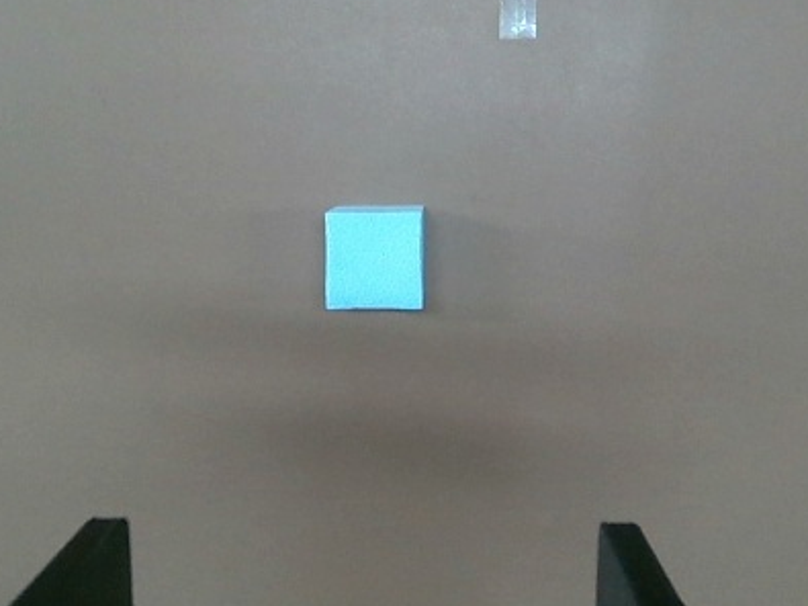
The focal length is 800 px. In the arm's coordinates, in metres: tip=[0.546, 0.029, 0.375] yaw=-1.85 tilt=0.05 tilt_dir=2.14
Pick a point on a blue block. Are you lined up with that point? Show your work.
Blue block: pixel (373, 240)
Where the gripper would land: (420, 271)
Gap right in the picture ≈ -0.029 m
Gap up in the picture ≈ 0.020 m
Picture right, in the arm's axes = (cos(yaw), sin(yaw)) = (cos(-1.85), sin(-1.85)) = (-0.276, -0.961)
Picture up, in the arm's axes = (-sin(yaw), cos(yaw)) = (0.961, -0.276)
Move = gap right × picture right + gap up × picture up = -0.029 × (-0.276, -0.961) + 0.020 × (0.961, -0.276) = (0.027, 0.022) m
Target = tip + move = (0.546, 0.029) + (0.027, 0.022) = (0.573, 0.051) m
Distance to move = √(0.027² + 0.022²) = 0.035 m
Lined up (within 0.02 m)? 0.035 ≥ 0.02, so no
